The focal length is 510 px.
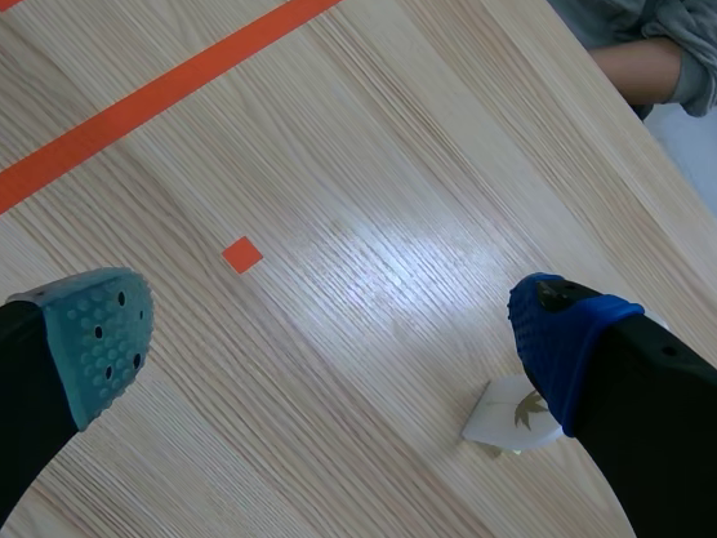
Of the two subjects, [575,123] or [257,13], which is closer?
[257,13]

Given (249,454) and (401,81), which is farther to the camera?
(401,81)

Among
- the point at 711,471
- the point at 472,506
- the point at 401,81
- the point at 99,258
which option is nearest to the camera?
the point at 711,471

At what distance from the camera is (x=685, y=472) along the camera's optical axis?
0.072 meters

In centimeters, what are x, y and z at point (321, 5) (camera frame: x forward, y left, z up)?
(40.1, 2.9, 20.8)

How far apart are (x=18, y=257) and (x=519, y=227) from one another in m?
0.358

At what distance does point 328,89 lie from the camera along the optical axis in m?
0.388

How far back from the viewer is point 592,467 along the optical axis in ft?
1.324

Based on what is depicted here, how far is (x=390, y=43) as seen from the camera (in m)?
0.416

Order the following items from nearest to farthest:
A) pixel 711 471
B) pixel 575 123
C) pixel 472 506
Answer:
pixel 711 471
pixel 472 506
pixel 575 123

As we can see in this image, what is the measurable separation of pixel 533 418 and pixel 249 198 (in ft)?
0.776

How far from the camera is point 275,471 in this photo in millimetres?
320

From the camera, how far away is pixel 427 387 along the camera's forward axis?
0.367 metres

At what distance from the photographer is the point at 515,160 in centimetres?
43.8

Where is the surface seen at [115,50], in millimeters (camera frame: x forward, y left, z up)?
(338, 160, 144)

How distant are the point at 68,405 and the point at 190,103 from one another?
299 mm

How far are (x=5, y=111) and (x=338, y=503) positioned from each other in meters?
0.319

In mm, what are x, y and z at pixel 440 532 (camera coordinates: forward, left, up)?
(349, -58, -186)

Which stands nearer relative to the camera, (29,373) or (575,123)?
(29,373)

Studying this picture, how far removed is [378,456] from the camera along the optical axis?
34.5cm

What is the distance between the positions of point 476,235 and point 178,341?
0.782 ft

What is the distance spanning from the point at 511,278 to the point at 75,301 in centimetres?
36.8

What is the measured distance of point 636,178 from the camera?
1.596 ft
